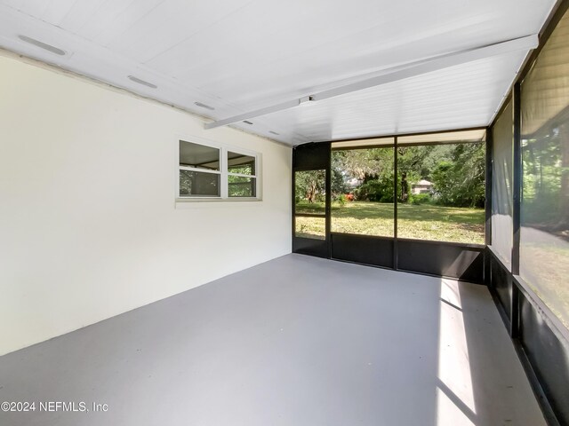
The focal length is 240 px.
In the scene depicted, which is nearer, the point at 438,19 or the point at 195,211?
the point at 438,19

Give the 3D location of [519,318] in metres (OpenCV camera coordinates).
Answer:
(2.17, 0.97, 2.24)

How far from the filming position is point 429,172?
19.5 feet

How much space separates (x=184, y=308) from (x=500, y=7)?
3.83 meters

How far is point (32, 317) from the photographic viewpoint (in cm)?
221

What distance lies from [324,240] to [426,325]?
3.09 meters

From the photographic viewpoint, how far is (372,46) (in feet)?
6.11

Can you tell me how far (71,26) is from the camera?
5.57 feet

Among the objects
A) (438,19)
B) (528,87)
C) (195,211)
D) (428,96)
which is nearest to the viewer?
(438,19)

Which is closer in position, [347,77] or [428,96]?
[347,77]

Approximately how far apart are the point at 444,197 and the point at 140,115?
634cm

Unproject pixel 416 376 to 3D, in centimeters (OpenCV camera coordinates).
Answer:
(100, 124, 184)

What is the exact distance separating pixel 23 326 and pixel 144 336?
3.27 ft

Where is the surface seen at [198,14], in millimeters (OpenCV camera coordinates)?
(-552, -1279, 1566)

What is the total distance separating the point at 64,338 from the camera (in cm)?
233

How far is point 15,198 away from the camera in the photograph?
2088 millimetres

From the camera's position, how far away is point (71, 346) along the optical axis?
7.23 ft

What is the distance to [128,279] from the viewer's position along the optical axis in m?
2.90

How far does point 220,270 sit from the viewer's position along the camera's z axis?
13.6 feet

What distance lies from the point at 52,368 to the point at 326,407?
6.95 feet

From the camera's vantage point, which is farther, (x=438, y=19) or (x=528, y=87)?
(x=528, y=87)

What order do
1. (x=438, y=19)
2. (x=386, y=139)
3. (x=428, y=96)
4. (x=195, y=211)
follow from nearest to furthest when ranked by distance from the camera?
1. (x=438, y=19)
2. (x=428, y=96)
3. (x=195, y=211)
4. (x=386, y=139)

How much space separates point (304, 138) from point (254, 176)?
52.6 inches
